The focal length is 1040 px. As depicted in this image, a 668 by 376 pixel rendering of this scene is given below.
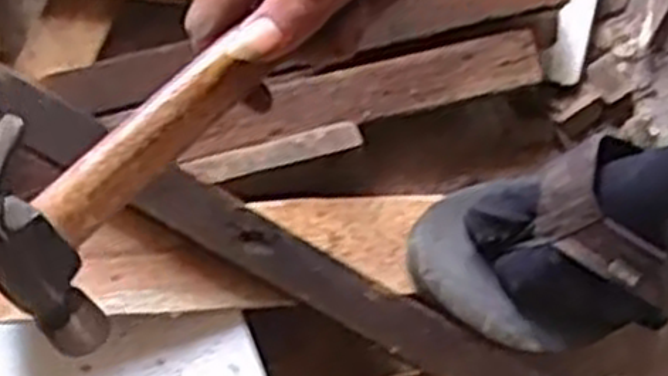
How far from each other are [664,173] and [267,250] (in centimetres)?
23.7

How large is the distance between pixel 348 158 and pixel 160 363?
0.550 feet

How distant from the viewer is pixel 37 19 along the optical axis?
650 millimetres

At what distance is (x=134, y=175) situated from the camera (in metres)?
0.381

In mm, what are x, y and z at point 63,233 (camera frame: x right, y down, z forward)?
(-98, 16, 370)

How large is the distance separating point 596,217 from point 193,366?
0.814 ft

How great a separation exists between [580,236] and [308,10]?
0.936ft

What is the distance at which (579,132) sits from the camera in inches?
28.71

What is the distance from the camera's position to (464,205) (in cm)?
63.5

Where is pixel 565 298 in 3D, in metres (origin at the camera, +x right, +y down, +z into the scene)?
(0.135, 0.065, 0.623)

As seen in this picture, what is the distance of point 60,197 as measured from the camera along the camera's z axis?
1.196 feet

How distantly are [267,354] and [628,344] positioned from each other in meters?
0.229

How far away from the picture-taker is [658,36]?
0.746 meters

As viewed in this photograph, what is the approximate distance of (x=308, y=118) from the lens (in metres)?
0.629

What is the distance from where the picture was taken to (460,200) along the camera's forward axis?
0.638 m

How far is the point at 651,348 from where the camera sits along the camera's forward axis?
67.3 cm

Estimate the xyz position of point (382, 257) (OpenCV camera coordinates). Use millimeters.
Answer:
(28, 42, 631)

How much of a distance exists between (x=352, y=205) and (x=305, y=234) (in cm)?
3.8
